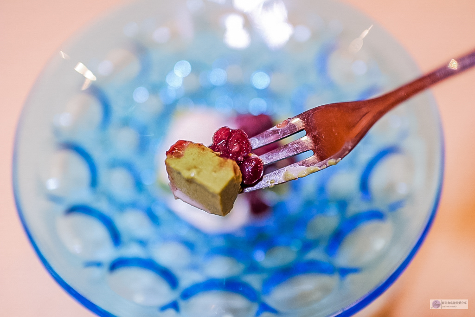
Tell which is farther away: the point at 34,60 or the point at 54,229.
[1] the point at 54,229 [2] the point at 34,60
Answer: [2] the point at 34,60
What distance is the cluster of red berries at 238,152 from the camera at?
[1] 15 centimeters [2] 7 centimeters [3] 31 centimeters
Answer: [1] 15 centimeters
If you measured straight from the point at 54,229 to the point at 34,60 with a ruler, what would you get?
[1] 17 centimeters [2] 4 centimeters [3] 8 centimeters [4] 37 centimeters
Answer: [3] 8 centimeters
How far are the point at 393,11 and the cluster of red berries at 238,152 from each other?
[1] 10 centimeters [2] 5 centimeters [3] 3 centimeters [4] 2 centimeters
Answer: [1] 10 centimeters
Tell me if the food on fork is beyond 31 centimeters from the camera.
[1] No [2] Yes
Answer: [1] No
